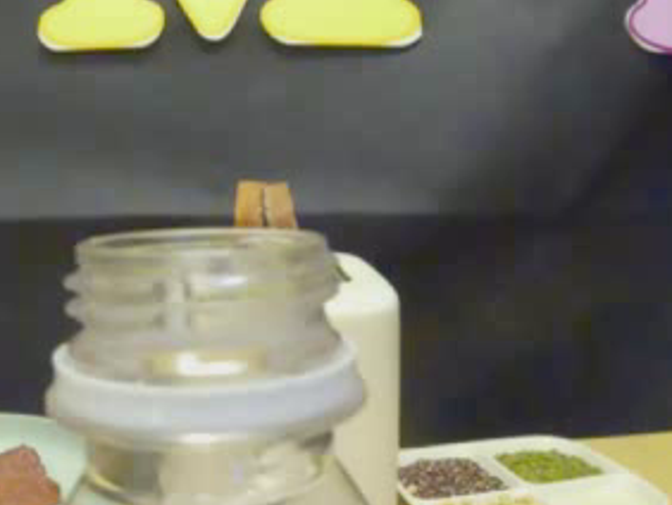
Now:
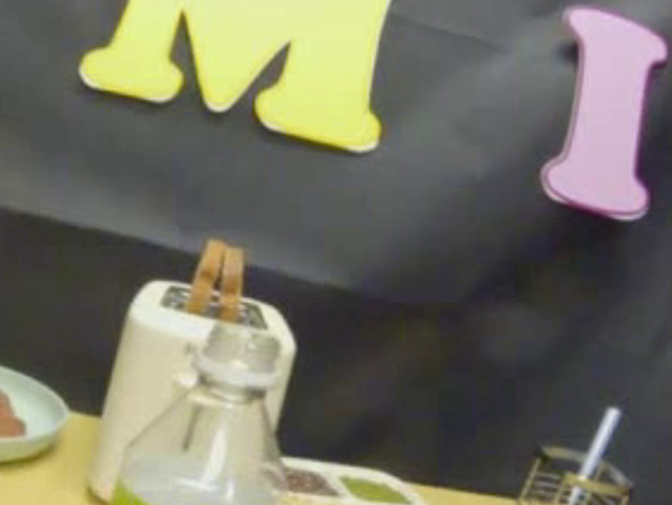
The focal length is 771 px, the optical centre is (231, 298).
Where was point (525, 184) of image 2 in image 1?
[611, 39]
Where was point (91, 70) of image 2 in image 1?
[53, 31]
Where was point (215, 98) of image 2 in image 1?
[210, 25]
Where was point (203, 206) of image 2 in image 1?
[231, 156]
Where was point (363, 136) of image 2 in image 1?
[402, 27]
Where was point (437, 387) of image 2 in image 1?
[589, 315]
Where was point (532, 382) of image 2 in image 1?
out of view
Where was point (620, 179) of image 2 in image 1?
out of view
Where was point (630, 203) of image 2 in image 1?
out of view
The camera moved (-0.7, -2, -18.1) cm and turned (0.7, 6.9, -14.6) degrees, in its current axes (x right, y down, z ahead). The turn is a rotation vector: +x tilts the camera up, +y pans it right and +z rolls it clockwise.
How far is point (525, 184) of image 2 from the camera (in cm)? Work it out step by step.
Match in image 1: (611, 39)
Lens distortion: too large to triangulate
Depth: about 84.0 cm
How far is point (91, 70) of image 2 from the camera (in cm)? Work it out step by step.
Match in image 1: (53, 31)
Lens distortion: too large to triangulate
Depth: about 77.7 cm
